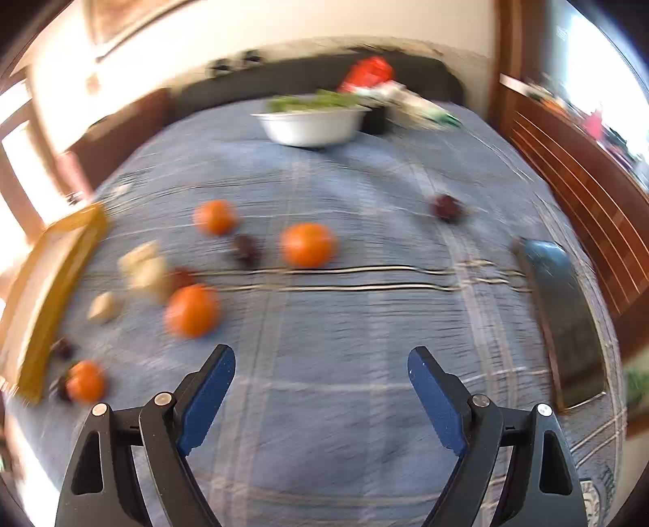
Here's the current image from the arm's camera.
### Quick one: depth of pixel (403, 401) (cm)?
13.1cm

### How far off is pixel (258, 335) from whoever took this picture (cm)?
16.8cm

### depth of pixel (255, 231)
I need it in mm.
234mm

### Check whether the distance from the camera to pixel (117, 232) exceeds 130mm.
yes

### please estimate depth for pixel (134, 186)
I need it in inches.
14.2in

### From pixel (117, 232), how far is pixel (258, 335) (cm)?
30.5cm

